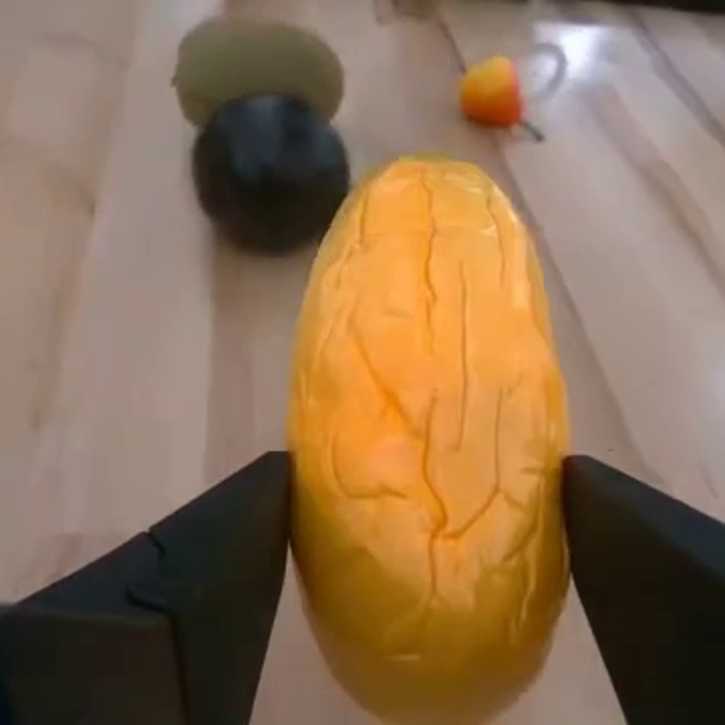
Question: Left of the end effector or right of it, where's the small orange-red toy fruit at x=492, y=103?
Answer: right

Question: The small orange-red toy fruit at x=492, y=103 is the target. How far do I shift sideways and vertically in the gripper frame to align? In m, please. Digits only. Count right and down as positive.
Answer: 0.046, -0.064

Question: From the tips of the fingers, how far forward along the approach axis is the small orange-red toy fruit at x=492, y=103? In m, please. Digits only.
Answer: 0.259

